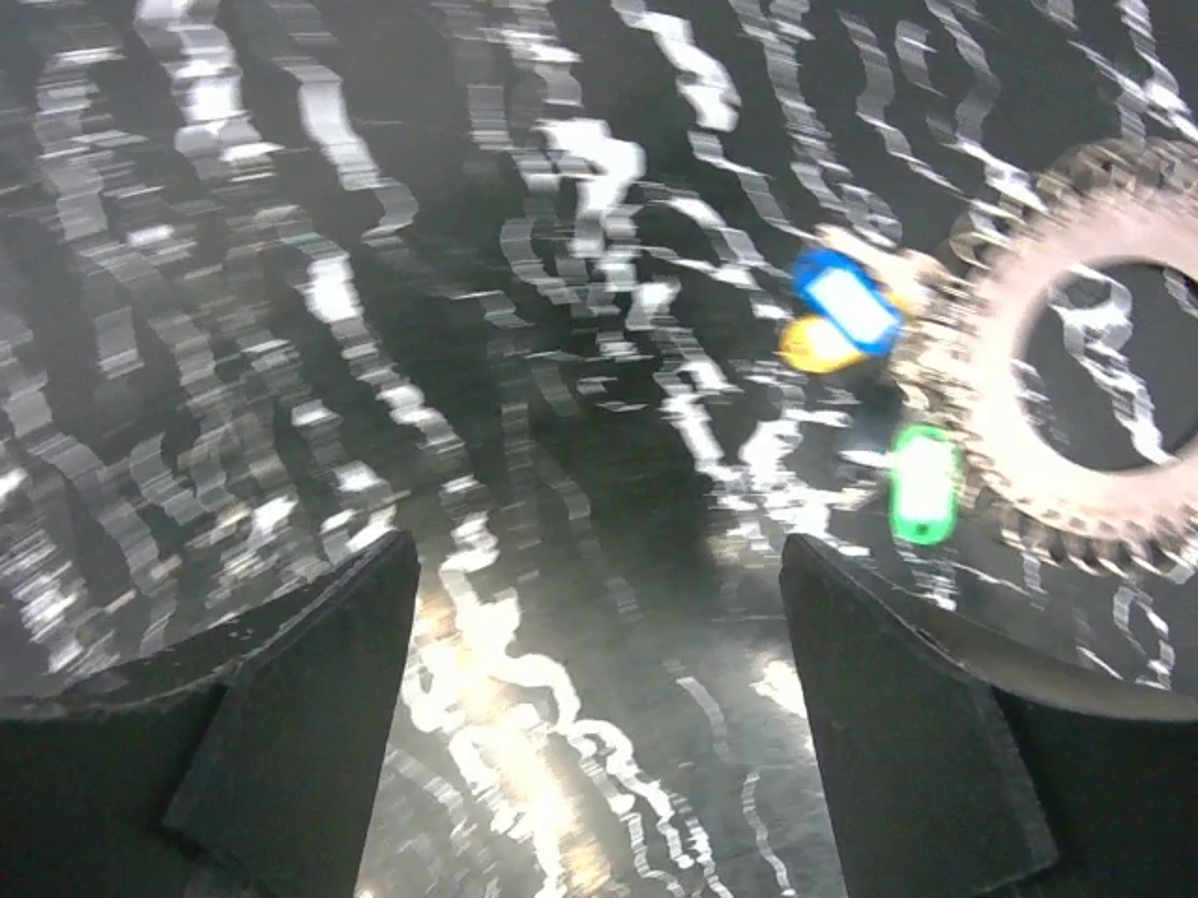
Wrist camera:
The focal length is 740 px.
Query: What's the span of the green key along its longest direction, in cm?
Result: 5.0 centimeters.
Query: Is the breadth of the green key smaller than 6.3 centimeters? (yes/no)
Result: Yes.
